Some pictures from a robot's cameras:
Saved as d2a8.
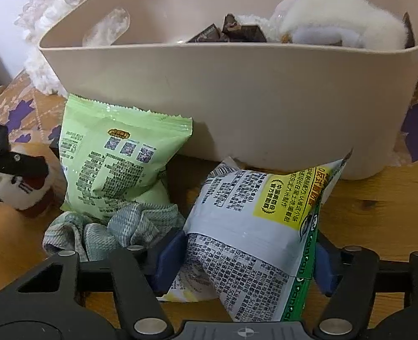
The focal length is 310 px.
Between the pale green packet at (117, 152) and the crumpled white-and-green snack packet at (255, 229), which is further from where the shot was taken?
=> pale green packet
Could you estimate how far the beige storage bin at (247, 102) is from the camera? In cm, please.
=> 17.7
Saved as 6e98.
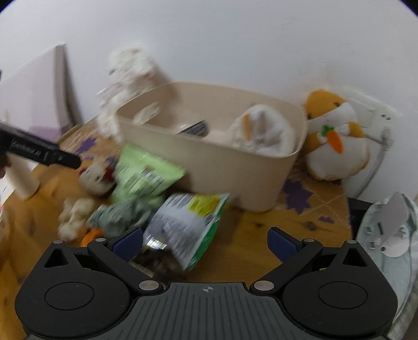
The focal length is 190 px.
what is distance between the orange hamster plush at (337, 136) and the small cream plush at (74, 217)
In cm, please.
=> 43.6
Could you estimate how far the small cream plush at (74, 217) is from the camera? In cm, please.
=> 23.8
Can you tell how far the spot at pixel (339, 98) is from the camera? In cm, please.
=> 27.2
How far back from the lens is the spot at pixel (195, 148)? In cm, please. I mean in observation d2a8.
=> 23.9
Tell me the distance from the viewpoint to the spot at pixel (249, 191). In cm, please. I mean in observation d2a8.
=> 12.8
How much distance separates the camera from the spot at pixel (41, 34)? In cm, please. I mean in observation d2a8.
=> 29.7
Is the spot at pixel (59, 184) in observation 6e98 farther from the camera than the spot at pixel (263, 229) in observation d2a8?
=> yes
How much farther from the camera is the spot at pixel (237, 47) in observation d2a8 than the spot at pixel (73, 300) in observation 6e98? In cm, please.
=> 10.2
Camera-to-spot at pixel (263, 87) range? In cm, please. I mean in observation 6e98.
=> 35.5
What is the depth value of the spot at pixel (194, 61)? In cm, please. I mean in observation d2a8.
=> 16.3
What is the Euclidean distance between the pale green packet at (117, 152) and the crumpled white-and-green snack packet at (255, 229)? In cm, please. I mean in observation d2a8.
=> 11.5
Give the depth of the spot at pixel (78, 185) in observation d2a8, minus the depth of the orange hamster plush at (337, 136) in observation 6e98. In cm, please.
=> -7.2
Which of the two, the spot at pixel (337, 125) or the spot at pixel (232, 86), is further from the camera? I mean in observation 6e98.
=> spot at pixel (232, 86)
